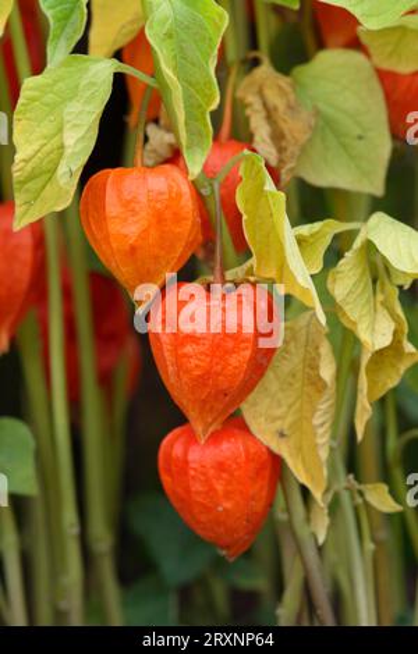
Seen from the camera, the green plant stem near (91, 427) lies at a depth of 92.8cm.
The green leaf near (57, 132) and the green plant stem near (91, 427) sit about 28.5cm from each other.
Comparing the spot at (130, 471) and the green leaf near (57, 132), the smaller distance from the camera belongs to the green leaf near (57, 132).
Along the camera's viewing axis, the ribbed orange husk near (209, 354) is 67.5cm out.
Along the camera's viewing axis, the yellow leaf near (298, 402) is 74.5cm out.
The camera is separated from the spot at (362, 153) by 80.6cm.
